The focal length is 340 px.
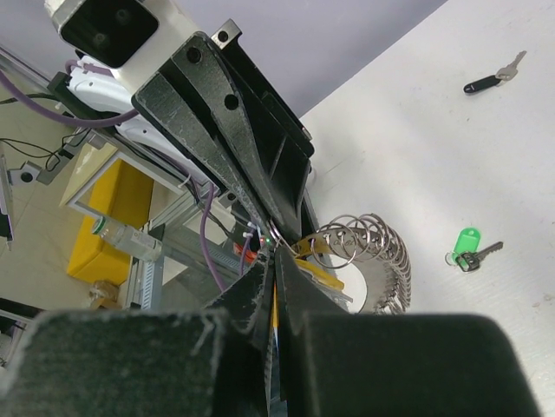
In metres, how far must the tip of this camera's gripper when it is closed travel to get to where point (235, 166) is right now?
0.053

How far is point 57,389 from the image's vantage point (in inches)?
1.16

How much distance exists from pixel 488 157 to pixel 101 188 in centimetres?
293.4

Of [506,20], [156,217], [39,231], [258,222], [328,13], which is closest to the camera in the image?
[258,222]

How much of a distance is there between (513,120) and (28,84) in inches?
32.46

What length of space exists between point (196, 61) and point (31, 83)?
646mm

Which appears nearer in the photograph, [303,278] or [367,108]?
[303,278]

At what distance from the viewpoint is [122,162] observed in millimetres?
2933

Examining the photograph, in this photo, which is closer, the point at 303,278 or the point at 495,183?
the point at 303,278

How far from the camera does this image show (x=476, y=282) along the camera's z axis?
373 mm

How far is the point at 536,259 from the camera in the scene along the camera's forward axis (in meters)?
0.348

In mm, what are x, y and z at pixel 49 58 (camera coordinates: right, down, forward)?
(-430, -285, 626)

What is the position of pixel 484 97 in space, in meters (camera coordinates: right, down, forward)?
(0.297, -0.164, 0.483)

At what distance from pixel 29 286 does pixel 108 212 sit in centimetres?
69.2

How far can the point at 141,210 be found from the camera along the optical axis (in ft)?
9.464

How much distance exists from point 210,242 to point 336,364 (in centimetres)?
112.4

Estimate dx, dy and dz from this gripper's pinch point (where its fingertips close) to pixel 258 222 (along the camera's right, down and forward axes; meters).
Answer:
(-0.008, -0.012, 0.014)

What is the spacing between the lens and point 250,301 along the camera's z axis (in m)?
0.084

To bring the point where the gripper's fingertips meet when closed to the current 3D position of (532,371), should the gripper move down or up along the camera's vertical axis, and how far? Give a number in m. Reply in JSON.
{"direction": "down", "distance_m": 0.131}

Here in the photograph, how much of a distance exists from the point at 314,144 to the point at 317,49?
0.719ft

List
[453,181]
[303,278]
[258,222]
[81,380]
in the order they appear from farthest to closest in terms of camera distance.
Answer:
[453,181], [258,222], [303,278], [81,380]

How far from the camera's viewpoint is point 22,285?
6.942 feet

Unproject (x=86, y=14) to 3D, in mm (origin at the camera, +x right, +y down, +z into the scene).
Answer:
(-98, -99, 169)

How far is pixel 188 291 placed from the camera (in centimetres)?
105.2

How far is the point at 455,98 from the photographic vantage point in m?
0.515

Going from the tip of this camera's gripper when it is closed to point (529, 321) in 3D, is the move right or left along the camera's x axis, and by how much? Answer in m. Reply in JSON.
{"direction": "right", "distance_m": 0.247}

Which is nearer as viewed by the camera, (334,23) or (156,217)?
(334,23)
